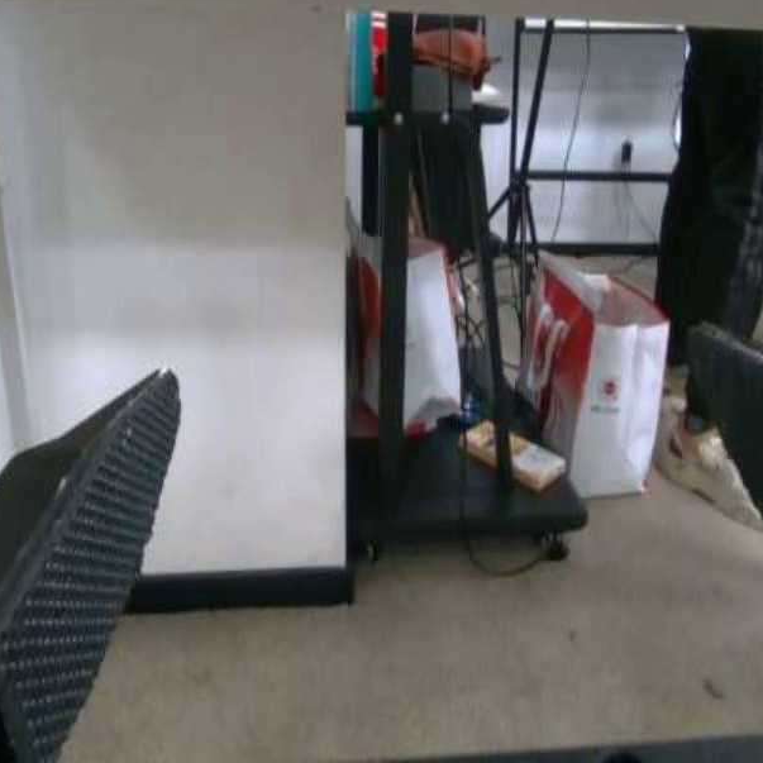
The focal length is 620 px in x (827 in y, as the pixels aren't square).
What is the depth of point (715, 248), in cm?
125.5
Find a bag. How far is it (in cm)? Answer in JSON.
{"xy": [591, 375], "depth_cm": 115.5}
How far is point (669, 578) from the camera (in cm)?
103.8
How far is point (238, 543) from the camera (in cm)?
92.6
